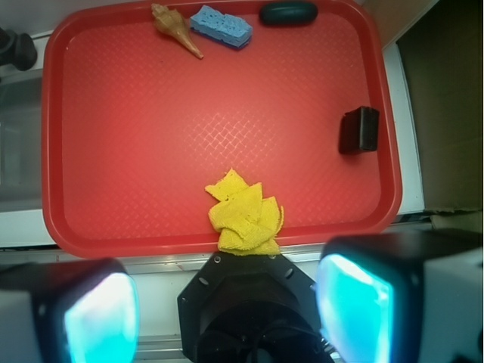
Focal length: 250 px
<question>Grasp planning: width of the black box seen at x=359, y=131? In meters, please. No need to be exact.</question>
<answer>0.04m.</answer>
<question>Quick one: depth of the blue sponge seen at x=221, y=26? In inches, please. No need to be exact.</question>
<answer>12in.</answer>
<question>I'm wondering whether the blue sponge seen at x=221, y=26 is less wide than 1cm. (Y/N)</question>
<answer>N.</answer>
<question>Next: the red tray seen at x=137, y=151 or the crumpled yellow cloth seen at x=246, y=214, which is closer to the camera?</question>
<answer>The crumpled yellow cloth.</answer>
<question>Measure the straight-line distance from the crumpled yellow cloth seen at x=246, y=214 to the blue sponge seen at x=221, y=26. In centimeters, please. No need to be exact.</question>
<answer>23cm.</answer>
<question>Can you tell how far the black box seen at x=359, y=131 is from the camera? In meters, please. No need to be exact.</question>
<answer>0.27m.</answer>
